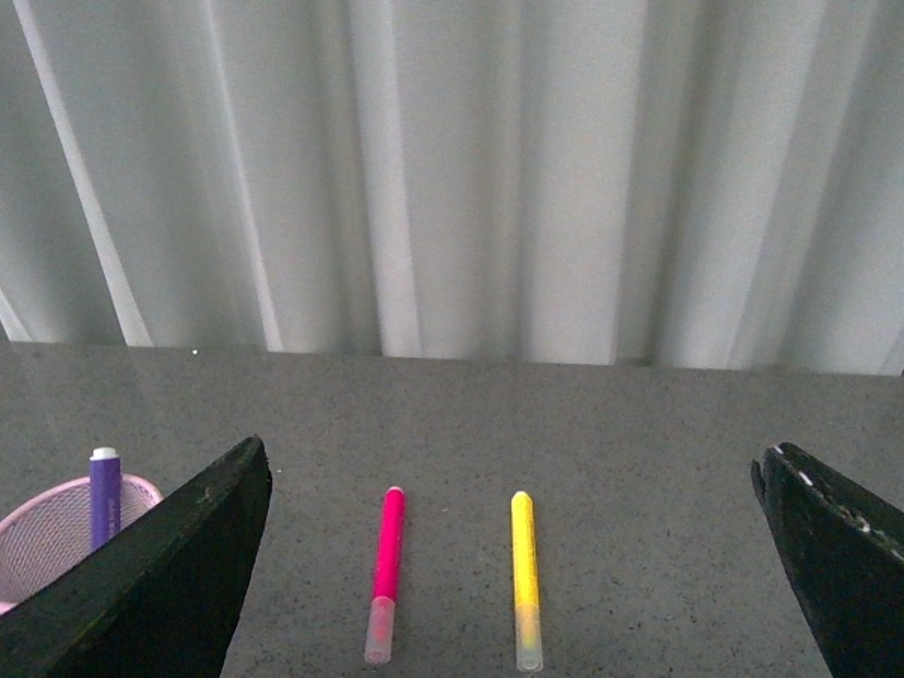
> Would shifting the purple pen at [103, 466] a little to the right in the picture bring it closer to the pink pen at [393, 508] there? Format: JSON
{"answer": "yes"}
> Someone named the side of the purple pen at [103, 466] that the pink pen at [393, 508] is on and got it wrong. Which side did they name, left or right? Format: JSON
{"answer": "left"}
